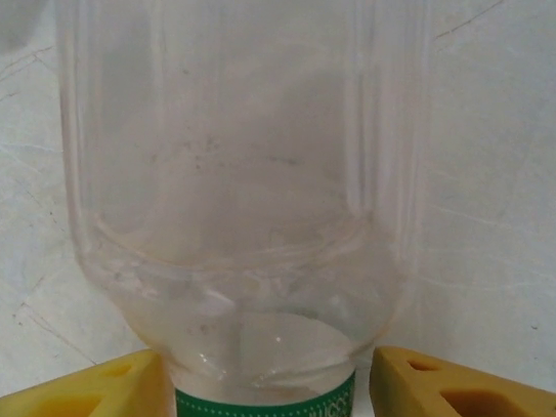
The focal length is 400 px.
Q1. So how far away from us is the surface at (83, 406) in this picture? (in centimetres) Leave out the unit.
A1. 6.8

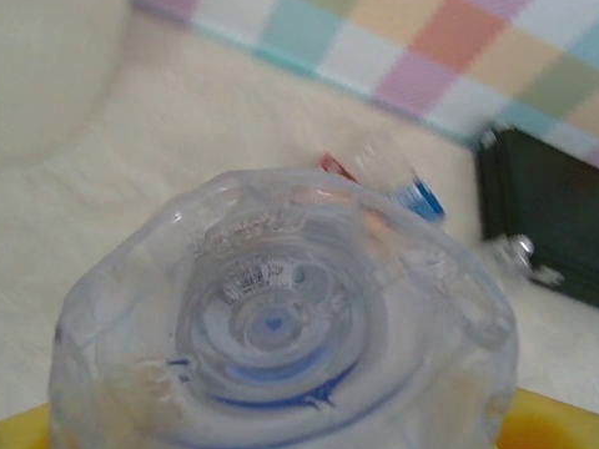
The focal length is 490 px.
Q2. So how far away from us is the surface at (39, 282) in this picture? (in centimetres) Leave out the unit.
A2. 38.0

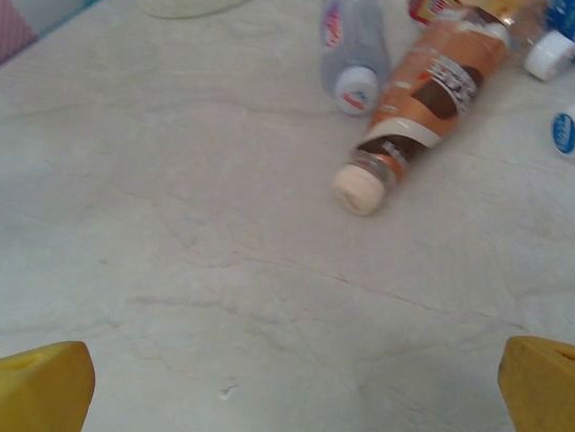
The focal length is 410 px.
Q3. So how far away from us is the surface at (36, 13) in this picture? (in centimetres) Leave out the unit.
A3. 57.2

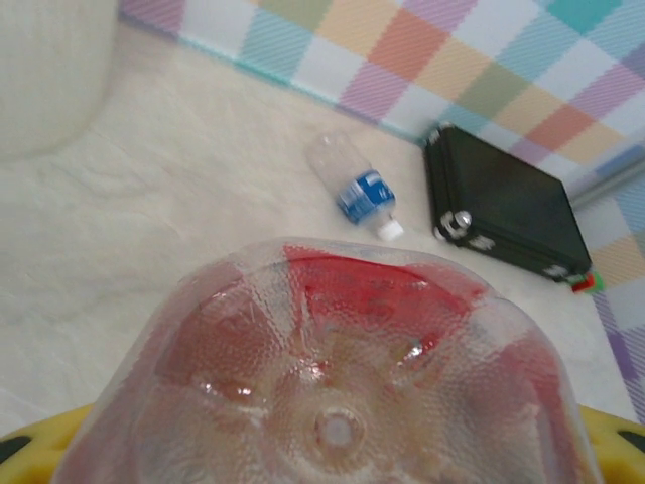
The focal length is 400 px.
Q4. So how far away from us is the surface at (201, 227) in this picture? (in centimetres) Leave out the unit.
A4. 42.7

